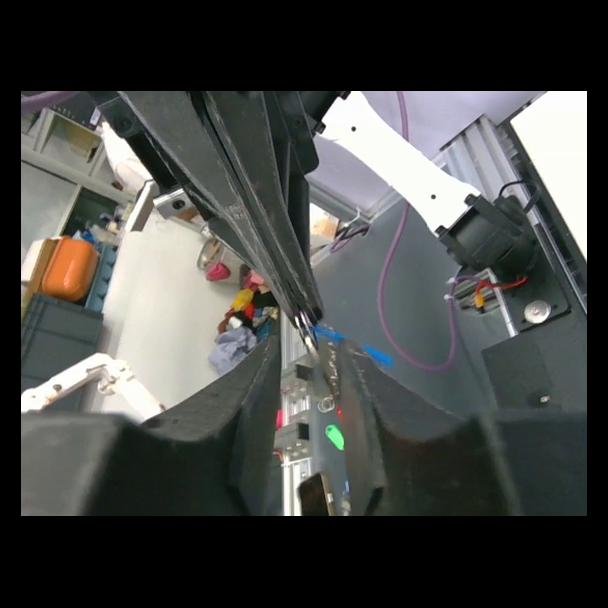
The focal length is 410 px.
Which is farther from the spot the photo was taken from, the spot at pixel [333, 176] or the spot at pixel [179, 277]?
spot at pixel [179, 277]
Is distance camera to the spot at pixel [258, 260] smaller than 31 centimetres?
Yes
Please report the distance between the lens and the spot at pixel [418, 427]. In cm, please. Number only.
4.0
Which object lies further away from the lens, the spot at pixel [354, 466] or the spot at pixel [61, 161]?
spot at pixel [61, 161]
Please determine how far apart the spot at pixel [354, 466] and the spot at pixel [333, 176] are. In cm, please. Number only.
73.3
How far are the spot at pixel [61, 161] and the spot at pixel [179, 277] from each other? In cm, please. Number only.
104.9
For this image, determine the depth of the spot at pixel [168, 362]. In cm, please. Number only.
236.4
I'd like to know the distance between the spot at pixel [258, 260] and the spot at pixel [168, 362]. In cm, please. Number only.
237.3
